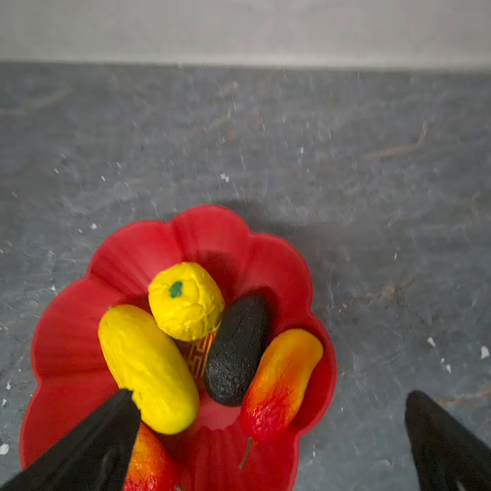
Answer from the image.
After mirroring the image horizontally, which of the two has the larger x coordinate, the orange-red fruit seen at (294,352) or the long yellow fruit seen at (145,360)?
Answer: The long yellow fruit
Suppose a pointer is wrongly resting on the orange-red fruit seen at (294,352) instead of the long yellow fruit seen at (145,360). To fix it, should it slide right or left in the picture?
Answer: Left
